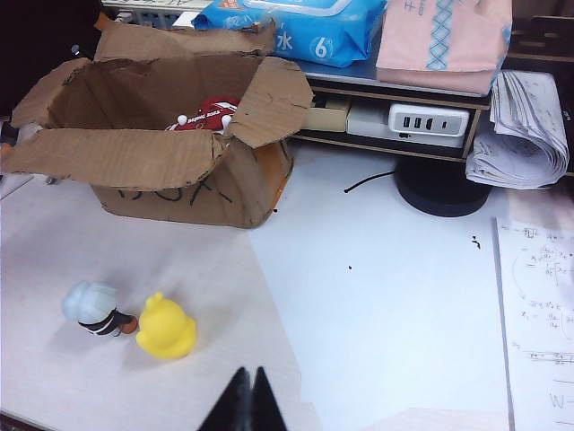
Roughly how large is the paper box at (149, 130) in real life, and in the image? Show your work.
Real size ~ 26.5 cm
Opposite edges: (14, 115), (283, 145)
Size in pixels = sqrt((283 - 14)**2 + (145 - 115)**2) = 271 px
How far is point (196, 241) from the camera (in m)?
0.436
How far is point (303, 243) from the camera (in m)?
0.425
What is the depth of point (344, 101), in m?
0.472
